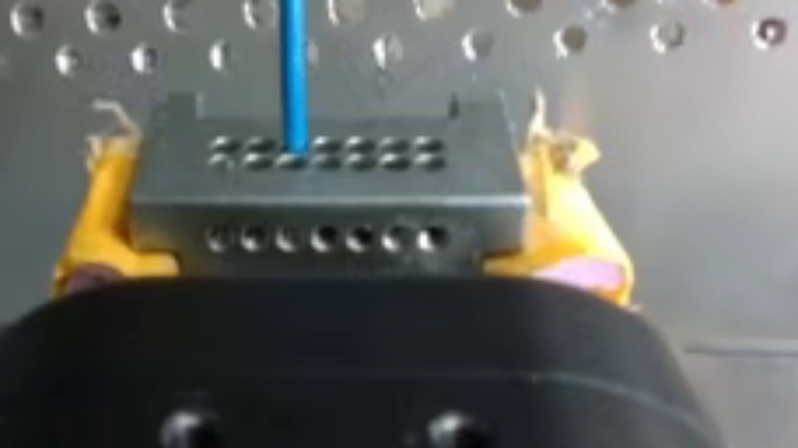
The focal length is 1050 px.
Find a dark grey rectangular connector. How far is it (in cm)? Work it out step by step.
Position in the image: (400, 201)
Opposite edges: (134, 187), (523, 187)
Size in pixels = 523 - 134 = 389 px
Physical size ~ 4.6 cm
Depth = focal length * physical size / size in pixels = 1050 * 4.6 / 389 = 12.4 cm
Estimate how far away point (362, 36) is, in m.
0.241
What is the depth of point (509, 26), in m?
0.233
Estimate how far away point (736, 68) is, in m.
0.224
